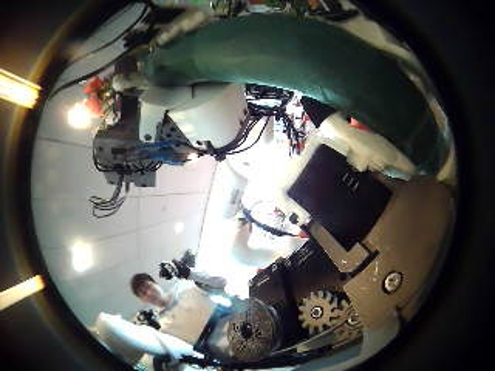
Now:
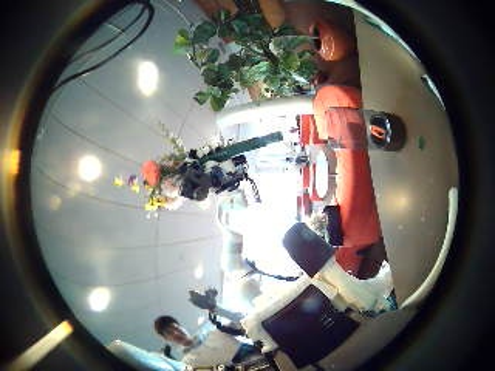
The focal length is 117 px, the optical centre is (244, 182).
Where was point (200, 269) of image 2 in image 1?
[181, 224]
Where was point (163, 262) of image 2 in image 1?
[145, 213]
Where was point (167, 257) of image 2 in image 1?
[150, 208]
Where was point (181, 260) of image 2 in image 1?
[164, 212]
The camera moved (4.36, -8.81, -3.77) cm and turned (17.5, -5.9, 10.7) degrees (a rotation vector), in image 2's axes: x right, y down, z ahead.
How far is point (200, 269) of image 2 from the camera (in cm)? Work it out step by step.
Match in image 1: (181, 224)
Lens distortion: too large to triangulate
Depth by eye ≈ 209.5 cm
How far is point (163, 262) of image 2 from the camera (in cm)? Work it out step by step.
Match in image 1: (145, 213)
Lens distortion: too large to triangulate
Depth by eye ≈ 140.1 cm
